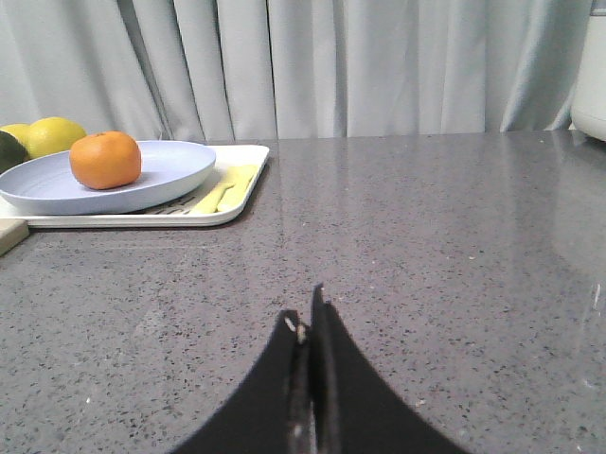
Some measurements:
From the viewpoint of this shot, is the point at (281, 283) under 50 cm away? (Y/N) Y
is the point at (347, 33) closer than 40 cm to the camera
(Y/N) N
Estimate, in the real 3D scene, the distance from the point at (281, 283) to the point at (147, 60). 53.6 cm
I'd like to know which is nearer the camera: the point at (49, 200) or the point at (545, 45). the point at (49, 200)
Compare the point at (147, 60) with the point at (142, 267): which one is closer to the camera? the point at (142, 267)
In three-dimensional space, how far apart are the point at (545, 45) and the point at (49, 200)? 66.2 cm
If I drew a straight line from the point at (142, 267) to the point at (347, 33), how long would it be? 48.3 cm
